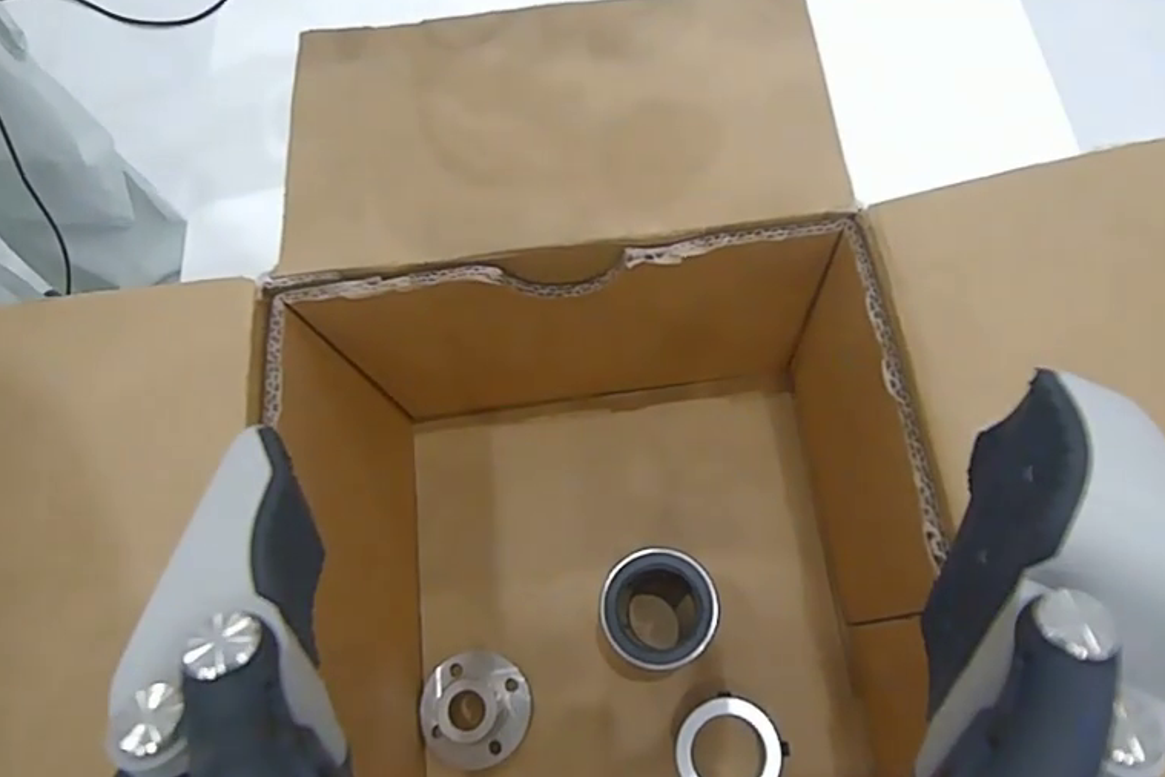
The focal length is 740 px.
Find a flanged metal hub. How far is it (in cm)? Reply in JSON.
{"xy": [475, 707], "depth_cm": 36.9}
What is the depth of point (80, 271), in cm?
93.7
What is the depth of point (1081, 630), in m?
0.072
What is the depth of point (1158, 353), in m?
0.233
